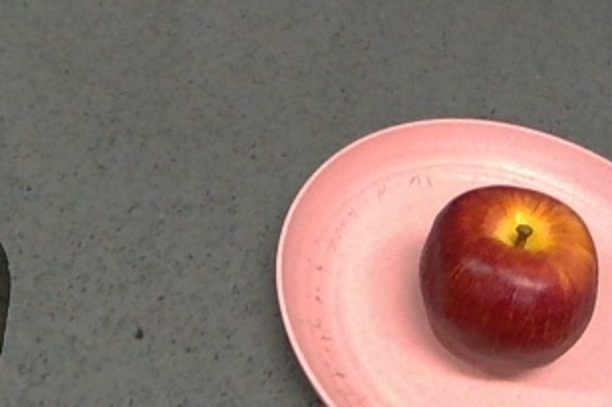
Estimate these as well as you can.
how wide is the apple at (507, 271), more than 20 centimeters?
No.
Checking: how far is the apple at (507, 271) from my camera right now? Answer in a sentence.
Relative to the camera, the apple at (507, 271) sits at a depth of 0.33 meters.
